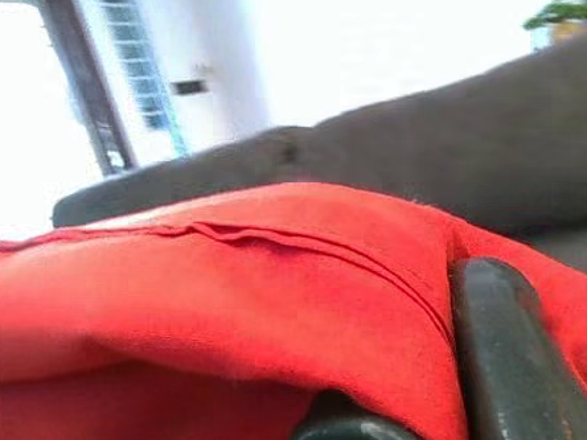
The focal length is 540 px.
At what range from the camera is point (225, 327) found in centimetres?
6.3

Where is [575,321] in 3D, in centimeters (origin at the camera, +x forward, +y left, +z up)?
(9.0, -5.0, -1.8)

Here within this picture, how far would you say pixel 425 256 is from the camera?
0.07 m

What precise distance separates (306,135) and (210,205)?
746 mm

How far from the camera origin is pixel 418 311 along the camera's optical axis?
0.209 ft

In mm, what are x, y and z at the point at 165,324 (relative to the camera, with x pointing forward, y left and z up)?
(65, 15, -13)

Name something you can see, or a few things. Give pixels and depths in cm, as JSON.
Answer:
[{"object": "red cloth", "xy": [180, 324], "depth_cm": 6.5}]

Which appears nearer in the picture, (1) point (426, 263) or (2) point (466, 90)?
(1) point (426, 263)

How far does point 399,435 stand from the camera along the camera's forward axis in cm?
5.5

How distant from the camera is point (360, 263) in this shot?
6.6 cm

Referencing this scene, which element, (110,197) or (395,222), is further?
(110,197)

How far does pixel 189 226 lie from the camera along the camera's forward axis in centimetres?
7.6

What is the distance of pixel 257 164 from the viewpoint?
0.84 meters

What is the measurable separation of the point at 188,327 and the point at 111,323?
11 mm

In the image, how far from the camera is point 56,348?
0.08m

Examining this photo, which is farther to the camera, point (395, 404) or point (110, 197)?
point (110, 197)

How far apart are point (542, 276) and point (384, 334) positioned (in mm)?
50
